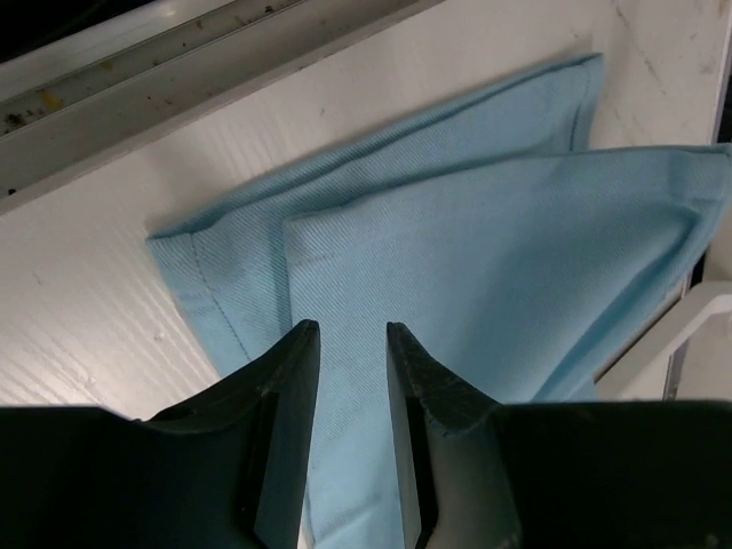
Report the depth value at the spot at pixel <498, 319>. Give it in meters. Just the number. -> 0.241
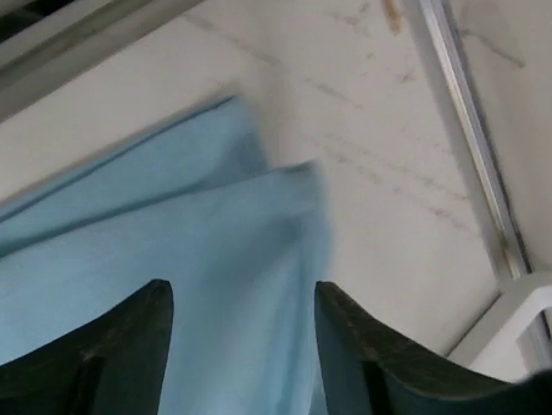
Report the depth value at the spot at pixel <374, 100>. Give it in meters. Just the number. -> 0.309
